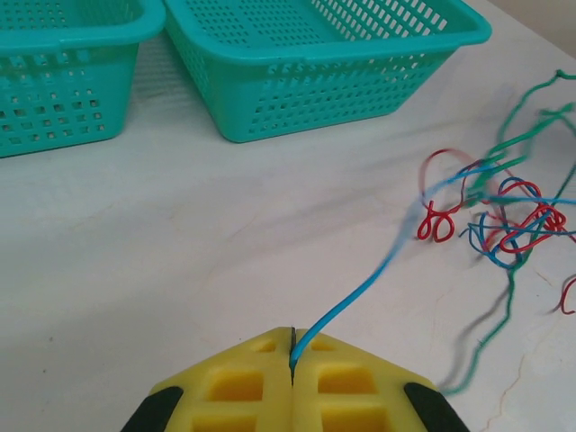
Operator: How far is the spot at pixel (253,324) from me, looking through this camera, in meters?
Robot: 0.217 m.
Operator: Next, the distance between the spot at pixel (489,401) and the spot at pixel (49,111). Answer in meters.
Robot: 0.331 m.
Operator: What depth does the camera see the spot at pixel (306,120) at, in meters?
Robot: 0.310 m.
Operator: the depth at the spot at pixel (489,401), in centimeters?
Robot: 21.7 cm.
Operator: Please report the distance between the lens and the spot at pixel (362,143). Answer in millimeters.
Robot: 338 mm.
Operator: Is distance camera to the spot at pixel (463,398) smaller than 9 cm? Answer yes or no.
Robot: No.
